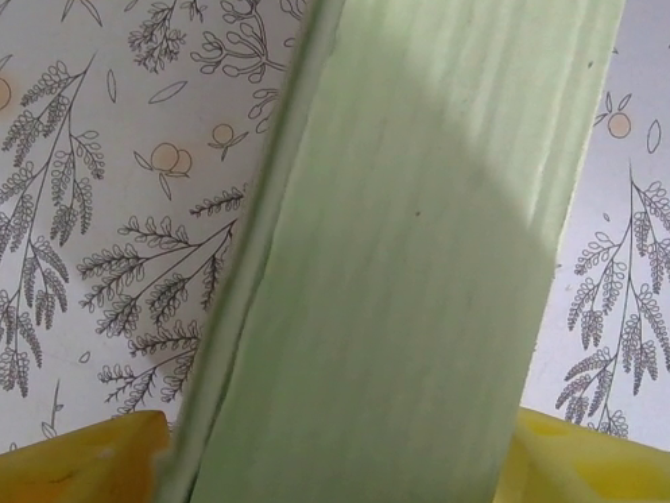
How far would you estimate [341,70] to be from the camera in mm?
62

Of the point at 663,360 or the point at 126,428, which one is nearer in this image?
the point at 126,428

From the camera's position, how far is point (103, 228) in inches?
6.54

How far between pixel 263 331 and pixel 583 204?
15.1 centimetres

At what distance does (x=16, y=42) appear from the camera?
167 millimetres

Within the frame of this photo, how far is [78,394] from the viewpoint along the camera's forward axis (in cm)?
16.3

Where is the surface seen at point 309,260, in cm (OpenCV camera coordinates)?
(-0.3, 0.1, 6.1)

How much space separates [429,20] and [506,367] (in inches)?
1.74

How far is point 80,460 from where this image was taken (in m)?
0.07

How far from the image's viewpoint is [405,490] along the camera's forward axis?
64 millimetres

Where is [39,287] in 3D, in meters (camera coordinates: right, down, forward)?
(-0.095, 0.012, 0.164)

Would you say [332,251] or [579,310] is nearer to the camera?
[332,251]

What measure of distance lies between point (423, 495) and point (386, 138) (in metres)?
0.04

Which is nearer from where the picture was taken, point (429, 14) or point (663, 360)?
point (429, 14)

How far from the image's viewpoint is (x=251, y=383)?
6.0 centimetres

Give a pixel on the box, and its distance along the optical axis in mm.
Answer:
(415, 256), 64 mm

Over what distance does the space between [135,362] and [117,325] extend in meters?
0.01

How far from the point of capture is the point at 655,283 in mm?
178
